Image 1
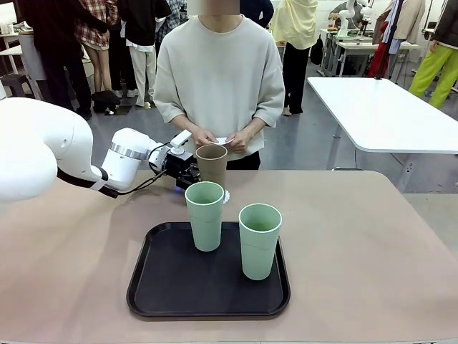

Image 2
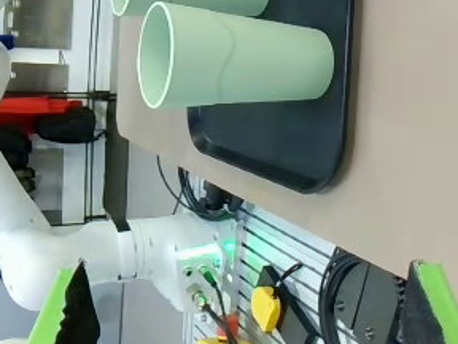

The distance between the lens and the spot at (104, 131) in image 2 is 435.3 centimeters.
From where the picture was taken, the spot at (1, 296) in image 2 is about 390.6 centimeters away.
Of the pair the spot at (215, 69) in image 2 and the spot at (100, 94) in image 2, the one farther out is the spot at (100, 94) in image 2.
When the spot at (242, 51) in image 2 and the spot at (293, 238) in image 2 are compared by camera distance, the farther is the spot at (293, 238) in image 2.
